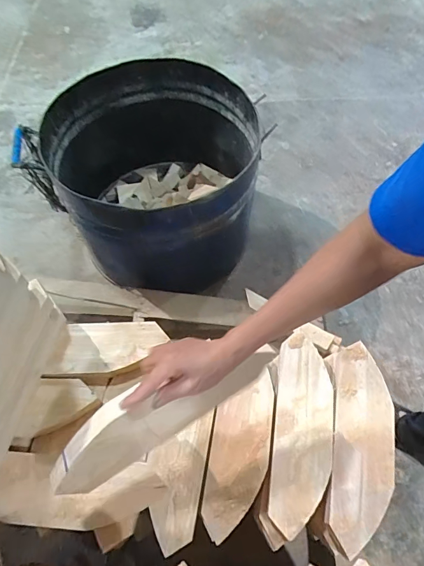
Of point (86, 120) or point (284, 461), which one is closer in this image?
point (284, 461)

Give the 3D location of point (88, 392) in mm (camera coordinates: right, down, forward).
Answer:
(-206, 182, 648)

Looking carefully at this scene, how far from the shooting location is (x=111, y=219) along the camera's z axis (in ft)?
2.850

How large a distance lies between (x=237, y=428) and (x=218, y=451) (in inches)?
1.87

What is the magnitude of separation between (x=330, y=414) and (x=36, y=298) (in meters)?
0.523

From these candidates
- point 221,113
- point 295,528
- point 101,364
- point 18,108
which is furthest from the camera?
point 18,108

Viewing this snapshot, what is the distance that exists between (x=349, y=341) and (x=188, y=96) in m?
0.891

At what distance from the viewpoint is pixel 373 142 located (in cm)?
156.4

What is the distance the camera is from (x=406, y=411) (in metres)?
1.003

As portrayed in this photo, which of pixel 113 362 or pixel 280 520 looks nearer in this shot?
pixel 280 520

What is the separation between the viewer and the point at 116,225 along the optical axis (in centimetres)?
88.5

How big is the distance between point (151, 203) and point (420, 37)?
1.694m

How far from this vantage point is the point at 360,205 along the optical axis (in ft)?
4.569

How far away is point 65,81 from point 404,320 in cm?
172.0

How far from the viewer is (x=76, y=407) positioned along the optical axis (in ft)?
2.077

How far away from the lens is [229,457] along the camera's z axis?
62.0cm

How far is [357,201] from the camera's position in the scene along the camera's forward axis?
138.7cm

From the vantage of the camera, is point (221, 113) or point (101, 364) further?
point (221, 113)

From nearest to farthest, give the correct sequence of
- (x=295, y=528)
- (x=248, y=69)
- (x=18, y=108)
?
(x=295, y=528), (x=18, y=108), (x=248, y=69)

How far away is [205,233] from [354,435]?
0.572m

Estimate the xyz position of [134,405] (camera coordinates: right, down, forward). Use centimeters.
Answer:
(-9.6, 15.1, 48.0)

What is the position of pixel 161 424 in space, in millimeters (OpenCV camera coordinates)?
(-68, 189, 520)

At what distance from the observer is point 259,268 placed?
1.281 metres
